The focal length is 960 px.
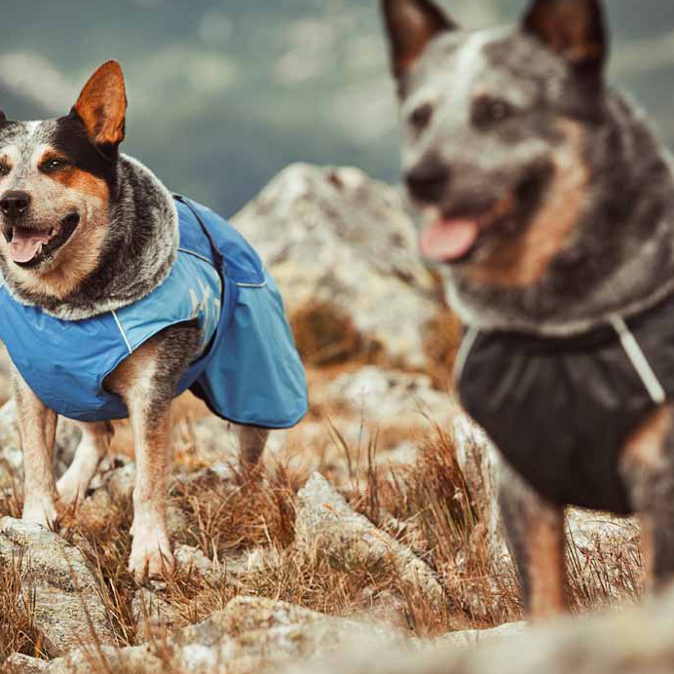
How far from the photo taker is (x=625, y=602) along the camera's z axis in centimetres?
331

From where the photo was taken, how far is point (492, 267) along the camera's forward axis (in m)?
2.26

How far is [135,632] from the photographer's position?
12.0 ft

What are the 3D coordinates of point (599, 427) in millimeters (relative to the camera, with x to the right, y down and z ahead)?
(592, 203, 2183)

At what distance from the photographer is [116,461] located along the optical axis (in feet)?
19.0

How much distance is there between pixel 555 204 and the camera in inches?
84.4

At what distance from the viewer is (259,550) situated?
431 cm

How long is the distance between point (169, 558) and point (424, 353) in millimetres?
6676

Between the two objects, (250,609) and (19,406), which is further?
(19,406)

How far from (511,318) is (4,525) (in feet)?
9.88

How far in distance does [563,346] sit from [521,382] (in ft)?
0.42

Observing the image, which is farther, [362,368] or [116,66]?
[362,368]

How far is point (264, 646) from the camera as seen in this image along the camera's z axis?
8.60 feet

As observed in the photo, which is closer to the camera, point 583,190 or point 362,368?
point 583,190

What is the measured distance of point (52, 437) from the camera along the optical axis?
4.70 metres

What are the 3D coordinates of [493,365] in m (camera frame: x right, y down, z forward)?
(0.38, 0.07, 2.33)

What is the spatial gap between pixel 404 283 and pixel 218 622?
29.6ft

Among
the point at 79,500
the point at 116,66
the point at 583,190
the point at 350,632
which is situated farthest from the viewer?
the point at 79,500

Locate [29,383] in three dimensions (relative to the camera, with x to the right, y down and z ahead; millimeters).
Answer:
(-1396, 210, 4329)

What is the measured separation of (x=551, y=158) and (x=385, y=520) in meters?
2.70

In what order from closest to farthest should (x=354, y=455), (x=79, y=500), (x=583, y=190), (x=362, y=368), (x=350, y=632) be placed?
(x=583, y=190) → (x=350, y=632) → (x=79, y=500) → (x=354, y=455) → (x=362, y=368)

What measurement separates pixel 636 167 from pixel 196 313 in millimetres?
2554

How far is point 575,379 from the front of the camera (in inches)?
86.8
